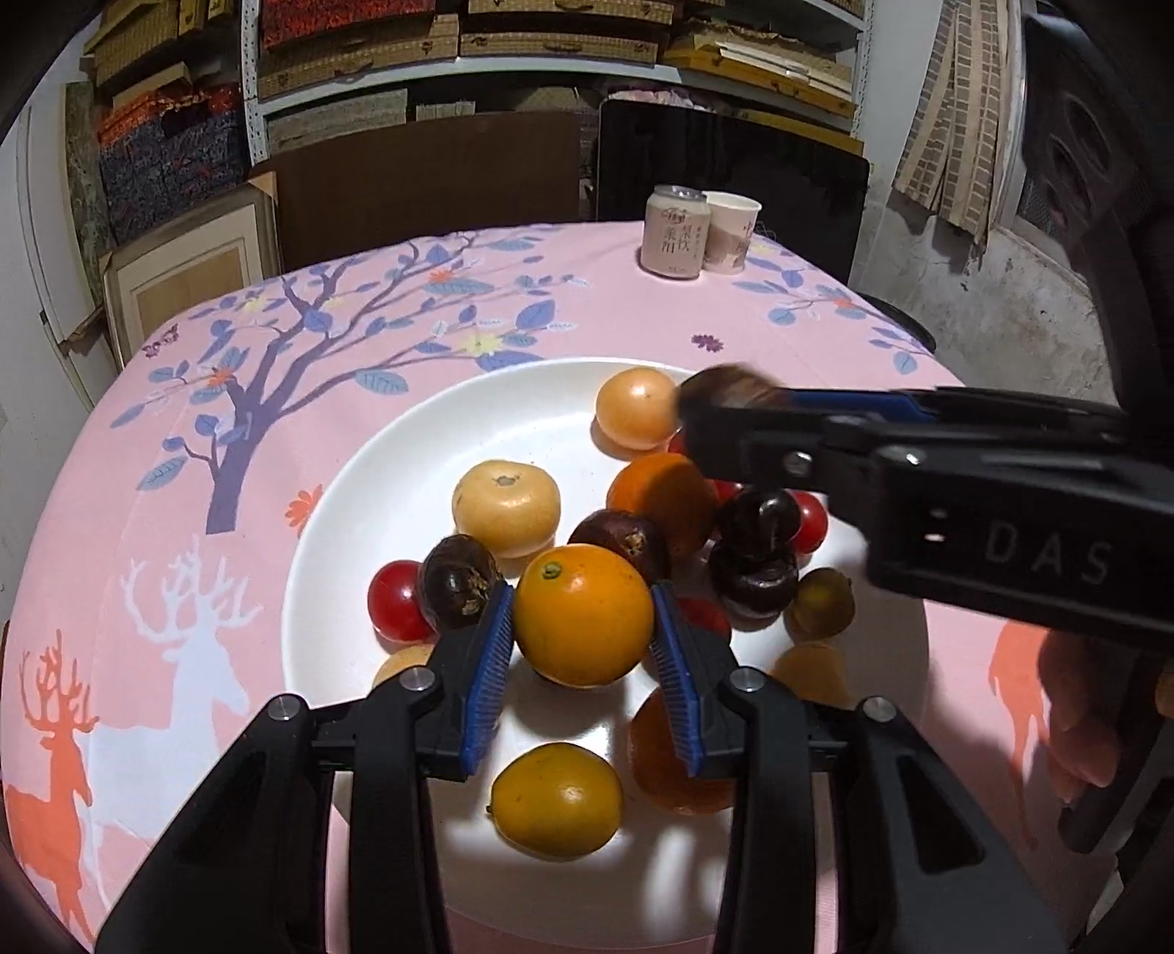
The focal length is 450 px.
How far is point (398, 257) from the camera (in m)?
0.43
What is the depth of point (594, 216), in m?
1.10
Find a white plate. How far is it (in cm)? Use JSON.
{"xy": [332, 637], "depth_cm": 14.2}
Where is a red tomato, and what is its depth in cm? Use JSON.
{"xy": [393, 607], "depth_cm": 14.2}
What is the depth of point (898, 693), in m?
0.13
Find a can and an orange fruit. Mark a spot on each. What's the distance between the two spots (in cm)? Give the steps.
Can: at (674, 213), depth: about 37.0 cm
Orange fruit: at (580, 604), depth: about 10.1 cm
Gap across the image: about 30.0 cm
Depth gap = 37.0 - 10.1 = 26.9 cm
Total distance = sqrt(gap across the image^2 + depth gap^2) = sqrt(30.0^2 + 26.9^2) = 40.3 cm
